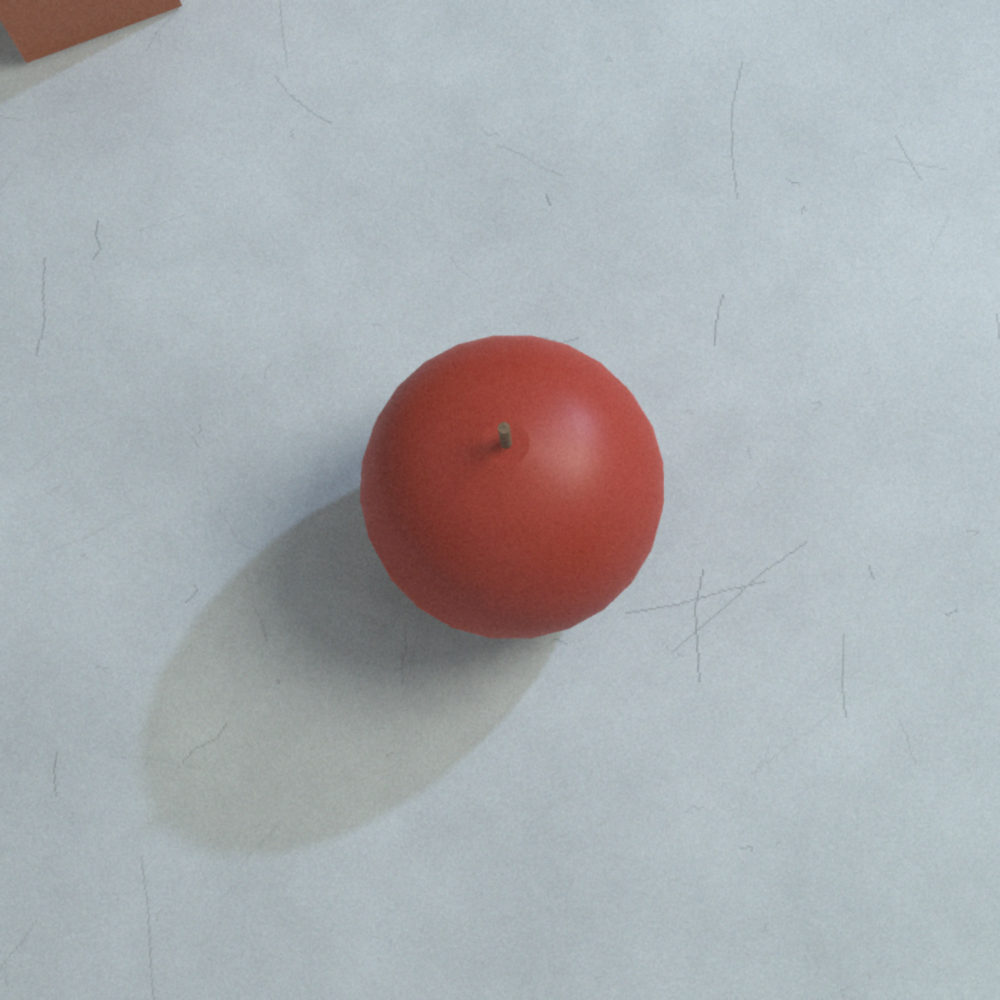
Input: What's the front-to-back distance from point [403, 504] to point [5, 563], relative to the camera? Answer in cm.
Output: 5.9 centimeters
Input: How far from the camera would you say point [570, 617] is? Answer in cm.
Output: 35.4 centimeters
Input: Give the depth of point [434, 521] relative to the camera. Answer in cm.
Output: 34.0 centimeters
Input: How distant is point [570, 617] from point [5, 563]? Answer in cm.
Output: 15.0 centimeters
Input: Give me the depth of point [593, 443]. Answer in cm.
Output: 34.1 centimeters
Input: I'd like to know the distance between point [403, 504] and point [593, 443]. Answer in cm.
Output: 4.3 centimeters
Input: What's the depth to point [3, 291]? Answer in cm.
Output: 42.5 centimeters
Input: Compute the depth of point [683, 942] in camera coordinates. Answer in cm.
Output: 37.0 centimeters
